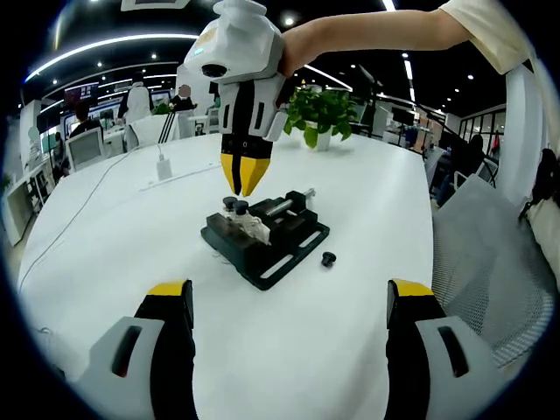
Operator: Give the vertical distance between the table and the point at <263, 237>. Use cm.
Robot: 3.7 cm
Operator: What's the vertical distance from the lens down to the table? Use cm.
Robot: 17.5 cm
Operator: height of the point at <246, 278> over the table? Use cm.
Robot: 0.0 cm
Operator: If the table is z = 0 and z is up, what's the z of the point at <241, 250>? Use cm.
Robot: 4.1 cm
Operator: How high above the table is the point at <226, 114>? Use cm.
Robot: 16.6 cm
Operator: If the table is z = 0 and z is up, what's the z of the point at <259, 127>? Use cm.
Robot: 15.4 cm
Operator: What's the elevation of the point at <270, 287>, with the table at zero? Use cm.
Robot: 0.0 cm
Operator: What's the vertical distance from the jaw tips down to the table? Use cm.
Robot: 6.8 cm
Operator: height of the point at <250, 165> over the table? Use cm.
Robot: 11.7 cm
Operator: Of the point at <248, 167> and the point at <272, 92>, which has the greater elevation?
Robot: the point at <272, 92>
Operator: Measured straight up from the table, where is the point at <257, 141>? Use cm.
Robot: 14.1 cm
